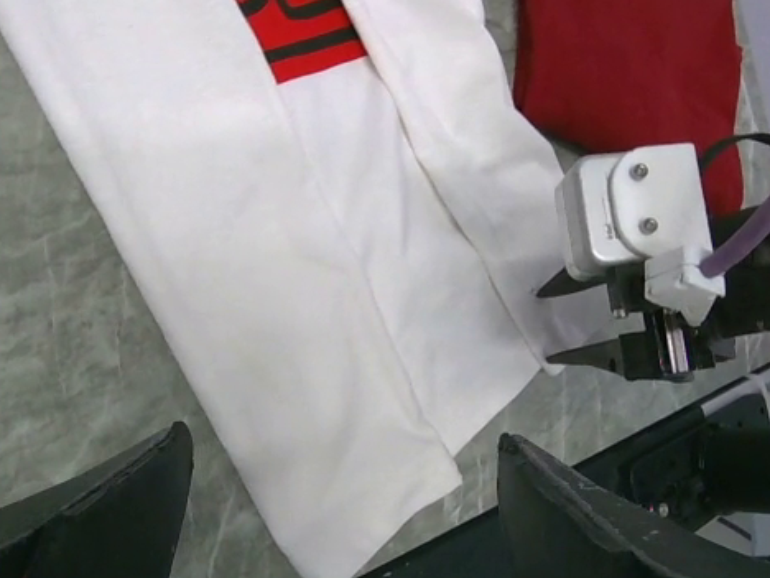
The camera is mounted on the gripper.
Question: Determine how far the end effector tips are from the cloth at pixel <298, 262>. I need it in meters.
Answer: 0.189 m

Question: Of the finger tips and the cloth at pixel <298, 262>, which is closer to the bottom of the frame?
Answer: the finger tips

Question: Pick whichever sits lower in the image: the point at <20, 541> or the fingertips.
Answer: the point at <20, 541>

